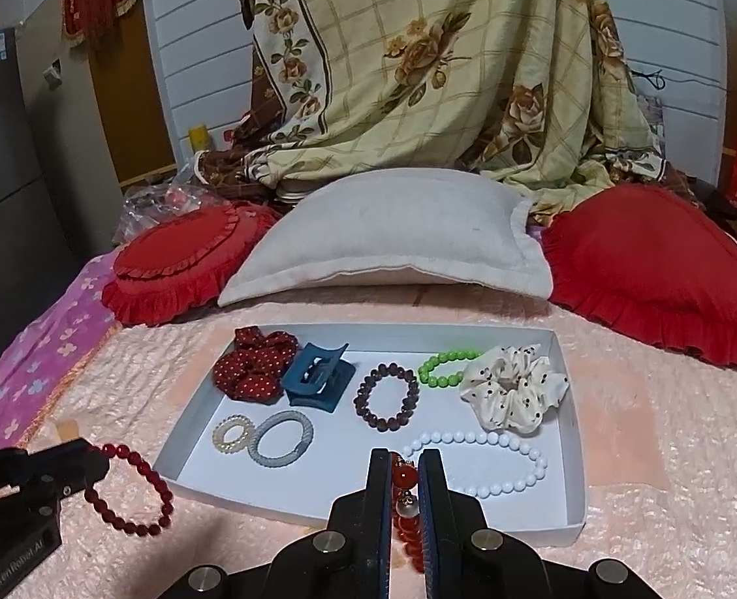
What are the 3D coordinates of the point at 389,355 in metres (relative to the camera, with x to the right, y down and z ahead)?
(0.021, 0.057, 0.409)

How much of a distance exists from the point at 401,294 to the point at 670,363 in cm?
33.3

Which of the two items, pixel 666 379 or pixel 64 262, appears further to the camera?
pixel 64 262

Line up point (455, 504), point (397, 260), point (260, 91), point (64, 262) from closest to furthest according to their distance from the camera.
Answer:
1. point (455, 504)
2. point (397, 260)
3. point (260, 91)
4. point (64, 262)

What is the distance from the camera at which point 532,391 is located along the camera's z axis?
11.60 inches

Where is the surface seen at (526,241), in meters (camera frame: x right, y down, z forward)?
(0.185, -0.074, 0.450)

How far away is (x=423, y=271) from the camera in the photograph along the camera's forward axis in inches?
17.00

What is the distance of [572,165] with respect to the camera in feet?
2.824

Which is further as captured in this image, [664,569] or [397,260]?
[397,260]

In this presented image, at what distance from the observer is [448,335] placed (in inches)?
15.36

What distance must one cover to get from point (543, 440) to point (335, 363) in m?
0.196

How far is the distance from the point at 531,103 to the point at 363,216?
0.591 m

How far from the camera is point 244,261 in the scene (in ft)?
1.804

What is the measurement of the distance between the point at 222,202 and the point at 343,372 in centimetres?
70.2

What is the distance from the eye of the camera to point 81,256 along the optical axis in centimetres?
150.4

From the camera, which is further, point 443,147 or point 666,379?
point 443,147

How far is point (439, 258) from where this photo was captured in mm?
437

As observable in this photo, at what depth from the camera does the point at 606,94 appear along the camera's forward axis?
73.6cm

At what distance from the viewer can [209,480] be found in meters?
0.306

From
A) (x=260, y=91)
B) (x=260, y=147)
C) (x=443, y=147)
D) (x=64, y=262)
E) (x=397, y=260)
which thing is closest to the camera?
(x=397, y=260)

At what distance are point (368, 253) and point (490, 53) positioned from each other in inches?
23.51

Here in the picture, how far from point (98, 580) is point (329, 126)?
39.74 inches

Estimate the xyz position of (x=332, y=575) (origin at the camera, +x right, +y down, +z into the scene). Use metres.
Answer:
(-0.008, 0.052, 0.064)
